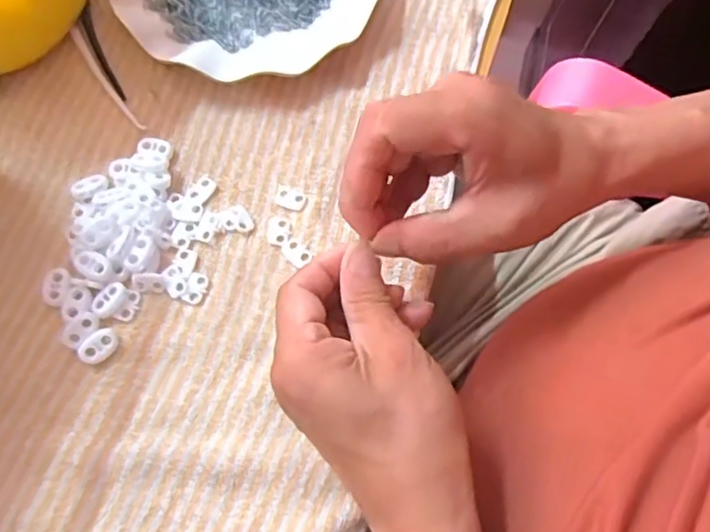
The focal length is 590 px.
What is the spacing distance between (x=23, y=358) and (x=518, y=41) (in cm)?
126.5

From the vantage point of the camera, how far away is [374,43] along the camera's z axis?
40.8 cm

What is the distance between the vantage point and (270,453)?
0.312m

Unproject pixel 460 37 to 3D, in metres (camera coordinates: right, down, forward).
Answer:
(0.075, -0.164, 0.427)

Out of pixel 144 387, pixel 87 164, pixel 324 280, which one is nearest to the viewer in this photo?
pixel 324 280

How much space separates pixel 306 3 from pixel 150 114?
0.133 metres

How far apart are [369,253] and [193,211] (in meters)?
0.131

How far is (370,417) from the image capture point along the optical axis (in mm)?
235

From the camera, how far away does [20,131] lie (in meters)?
0.368

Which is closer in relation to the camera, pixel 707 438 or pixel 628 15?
pixel 707 438

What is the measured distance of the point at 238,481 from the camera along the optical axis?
30.7 cm

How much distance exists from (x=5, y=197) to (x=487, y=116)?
29.6cm

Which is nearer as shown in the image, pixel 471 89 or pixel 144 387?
pixel 471 89

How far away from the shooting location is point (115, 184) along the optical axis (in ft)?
1.168

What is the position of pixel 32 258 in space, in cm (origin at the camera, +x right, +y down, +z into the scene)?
(-19.5, -0.5, 34.6)

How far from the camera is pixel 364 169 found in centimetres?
25.6

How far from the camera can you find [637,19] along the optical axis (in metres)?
1.289

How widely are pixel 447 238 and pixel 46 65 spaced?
30.5 cm

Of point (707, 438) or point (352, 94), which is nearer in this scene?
point (707, 438)

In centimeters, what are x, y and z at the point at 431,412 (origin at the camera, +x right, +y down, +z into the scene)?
(3.1, 5.9, 24.1)

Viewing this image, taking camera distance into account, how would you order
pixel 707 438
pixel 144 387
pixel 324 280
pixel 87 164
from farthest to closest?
pixel 87 164 > pixel 144 387 > pixel 324 280 > pixel 707 438

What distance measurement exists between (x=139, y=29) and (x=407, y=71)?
7.16 inches

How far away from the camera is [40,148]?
365 millimetres
